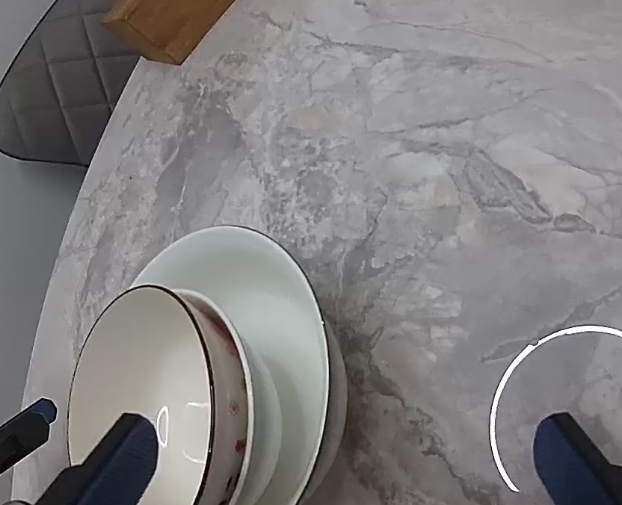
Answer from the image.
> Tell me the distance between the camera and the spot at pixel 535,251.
Around 187mm
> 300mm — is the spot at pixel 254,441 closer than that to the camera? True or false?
True
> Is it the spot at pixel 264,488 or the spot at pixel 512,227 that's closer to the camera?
The spot at pixel 264,488
